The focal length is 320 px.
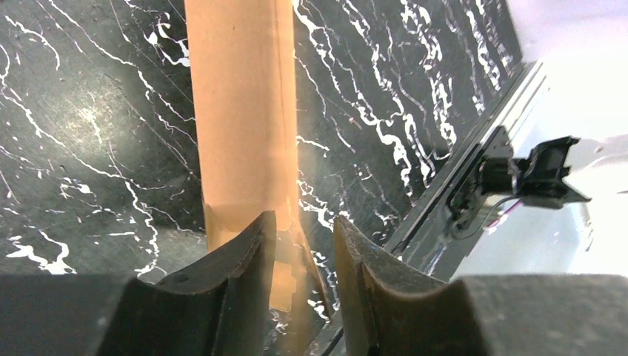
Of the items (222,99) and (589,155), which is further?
(589,155)

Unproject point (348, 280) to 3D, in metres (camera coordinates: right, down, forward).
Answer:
(0.013, 0.032, 0.103)

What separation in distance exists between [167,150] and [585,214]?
1.028 meters

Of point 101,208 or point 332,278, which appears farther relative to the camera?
point 332,278

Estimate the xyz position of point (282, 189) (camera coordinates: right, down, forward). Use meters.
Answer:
(-0.013, 0.004, 0.164)

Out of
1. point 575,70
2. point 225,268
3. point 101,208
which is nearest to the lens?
point 225,268

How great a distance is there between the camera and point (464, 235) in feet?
1.720

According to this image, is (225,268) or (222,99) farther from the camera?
(222,99)

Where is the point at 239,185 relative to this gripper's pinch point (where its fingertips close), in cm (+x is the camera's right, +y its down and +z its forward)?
(-3.4, -1.6, 1.9)

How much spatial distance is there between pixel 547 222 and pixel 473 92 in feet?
1.321

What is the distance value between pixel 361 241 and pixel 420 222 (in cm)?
39.2

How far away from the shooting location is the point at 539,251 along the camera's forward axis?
0.692 metres

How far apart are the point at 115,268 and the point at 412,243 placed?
0.369 m

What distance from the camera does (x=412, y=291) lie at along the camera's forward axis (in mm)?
63

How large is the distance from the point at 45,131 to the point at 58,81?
38 millimetres

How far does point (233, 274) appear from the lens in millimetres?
77

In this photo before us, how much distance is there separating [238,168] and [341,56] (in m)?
0.252

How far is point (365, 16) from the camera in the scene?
1.250ft

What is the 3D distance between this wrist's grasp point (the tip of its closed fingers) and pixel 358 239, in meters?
0.045

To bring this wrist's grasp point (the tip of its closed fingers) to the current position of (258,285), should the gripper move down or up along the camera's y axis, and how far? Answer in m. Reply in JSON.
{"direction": "down", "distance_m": 0.018}

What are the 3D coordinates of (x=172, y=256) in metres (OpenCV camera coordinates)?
(-0.119, 0.066, 0.281)

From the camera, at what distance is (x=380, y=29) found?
396mm

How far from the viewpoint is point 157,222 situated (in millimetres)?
272

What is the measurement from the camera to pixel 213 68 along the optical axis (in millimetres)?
163

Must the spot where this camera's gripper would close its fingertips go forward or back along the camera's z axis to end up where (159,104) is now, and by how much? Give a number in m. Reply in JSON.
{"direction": "forward", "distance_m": 0.117}

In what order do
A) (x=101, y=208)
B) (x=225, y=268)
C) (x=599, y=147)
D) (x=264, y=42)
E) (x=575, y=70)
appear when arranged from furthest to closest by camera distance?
(x=575, y=70), (x=599, y=147), (x=101, y=208), (x=264, y=42), (x=225, y=268)

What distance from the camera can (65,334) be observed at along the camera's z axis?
0.030m
